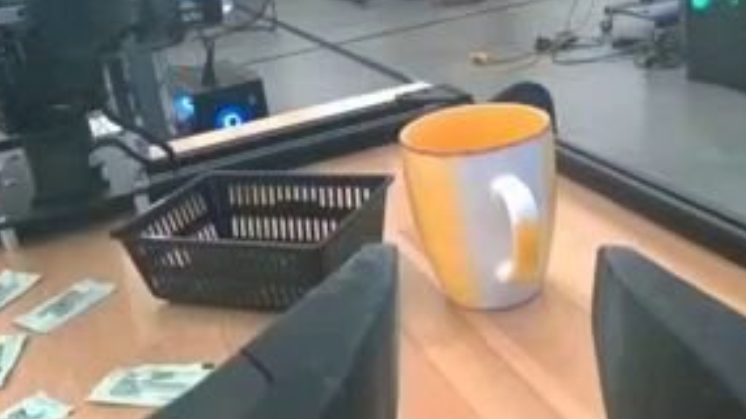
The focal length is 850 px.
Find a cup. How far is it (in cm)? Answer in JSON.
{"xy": [480, 155], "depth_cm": 44.7}
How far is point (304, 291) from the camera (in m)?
0.510
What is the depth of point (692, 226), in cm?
54.0
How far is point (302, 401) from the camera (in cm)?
6.6
